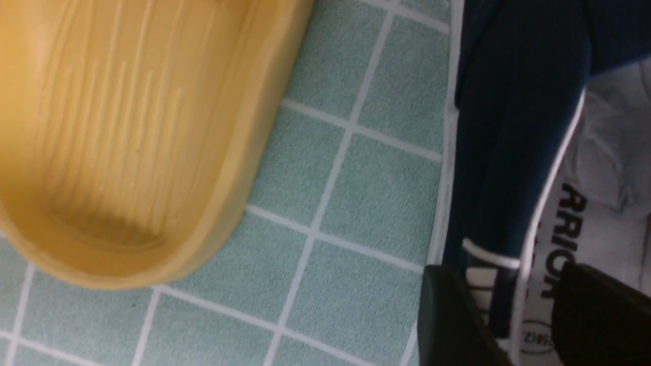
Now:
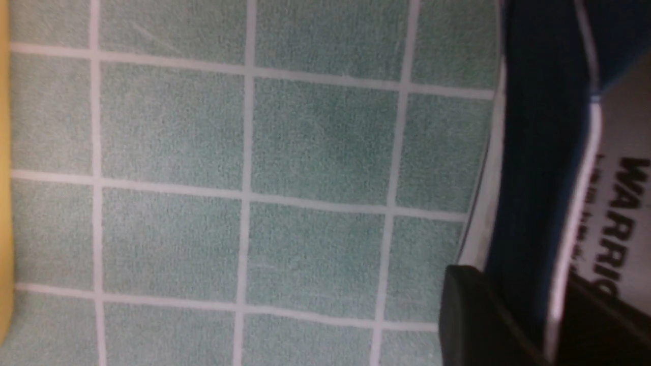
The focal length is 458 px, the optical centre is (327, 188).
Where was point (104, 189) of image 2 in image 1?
[353, 135]
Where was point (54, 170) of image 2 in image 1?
[314, 106]
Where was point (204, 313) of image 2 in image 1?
[404, 273]
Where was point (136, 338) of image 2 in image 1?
[333, 280]
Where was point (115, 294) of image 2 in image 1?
[329, 234]
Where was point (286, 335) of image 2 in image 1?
hidden
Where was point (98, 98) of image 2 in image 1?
[377, 52]
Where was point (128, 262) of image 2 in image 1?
[351, 207]
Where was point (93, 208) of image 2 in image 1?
[337, 150]
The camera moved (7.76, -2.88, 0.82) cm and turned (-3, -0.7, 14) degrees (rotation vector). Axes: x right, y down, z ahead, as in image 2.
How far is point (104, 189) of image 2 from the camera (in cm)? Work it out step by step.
Same point in image 1: (353, 135)
Lens distortion: small
Without the rotation = (353, 135) rotated by (3, 0.7, -14) degrees = (342, 105)
Shift in x = 342 - 104 = 238 px
Pixels from centre = 342 - 327 = 15 px
Depth = (focal length × move right - pixels from centre × move ahead) / shift = (458 × 7.76 - 15 × 0.82) / 238 = (3554.08 - 12.3) / 238 = 3541.78 / 238 = 14.9 cm
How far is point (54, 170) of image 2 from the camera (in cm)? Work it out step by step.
Same point in image 1: (314, 106)
Lens distortion: small
Without the rotation = (314, 106) rotated by (3, 0.7, -14) degrees = (297, 86)
Shift in x = 297 - 54 = 243 px
Pixels from centre = 297 - 327 = -30 px
Depth = (focal length × move right - pixels from centre × move ahead) / shift = (458 × 7.76 - (-30) × 0.82) / 243 = (3554.08 - (-24.6)) / 243 = 3578.68 / 243 = 14.7 cm
